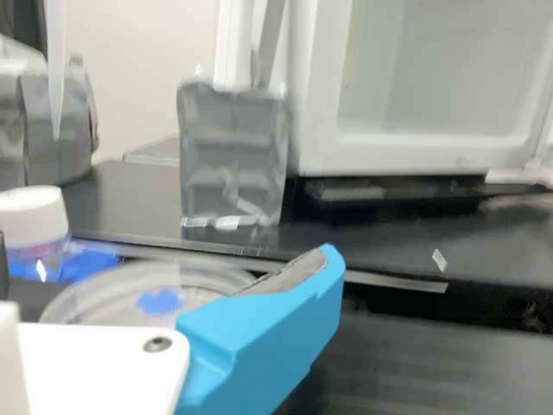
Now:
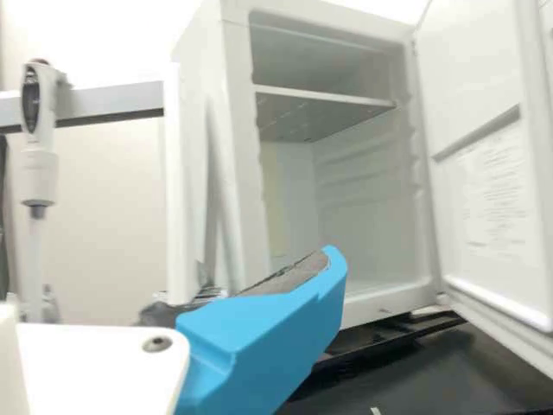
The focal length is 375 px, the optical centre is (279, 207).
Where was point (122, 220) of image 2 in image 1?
[167, 17]
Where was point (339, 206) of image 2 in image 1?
[430, 36]
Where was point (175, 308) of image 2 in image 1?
[220, 94]
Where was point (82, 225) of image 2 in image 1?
[124, 15]
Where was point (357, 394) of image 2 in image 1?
[411, 236]
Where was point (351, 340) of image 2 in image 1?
[410, 185]
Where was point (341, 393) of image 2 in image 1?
[392, 232]
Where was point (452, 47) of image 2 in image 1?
out of view
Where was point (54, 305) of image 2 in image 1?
[86, 83]
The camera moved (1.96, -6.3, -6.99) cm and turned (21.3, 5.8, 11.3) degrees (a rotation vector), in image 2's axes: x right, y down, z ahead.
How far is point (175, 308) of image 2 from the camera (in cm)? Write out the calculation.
Match in image 1: (220, 94)
Lens distortion: small
Corrected for the turn = (220, 94) rotated by (-21.3, -5.8, -11.3) degrees = (176, 252)
Parallax in y = 252 - 308 = -56 px
Pixels from centre = 252 - 207 = 45 px
Depth = (focal length · move down - pixels from centre · move ahead) / parallax = (375 · (-6.3) - 45 · (-6.99)) / (-56) = (-2362.5 - (-314.55)) / (-56) = -2047.95 / (-56) = 36.6 cm
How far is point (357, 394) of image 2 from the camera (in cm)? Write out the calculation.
Match in image 1: (411, 236)
Lens distortion: small
Corrected for the turn = (411, 236) rotated by (-21.3, -5.8, -11.3) degrees = (397, 357)
Parallax in x = 397 - 357 = 40 px
Pixels from centre = 397 - 279 = 118 px
Depth = (focal length · move right - pixels from centre · move ahead) / parallax = (375 · 1.96 - 118 · (-6.99)) / 40 = (735 - (-824.82)) / 40 = 1559.82 / 40 = 39.0 cm
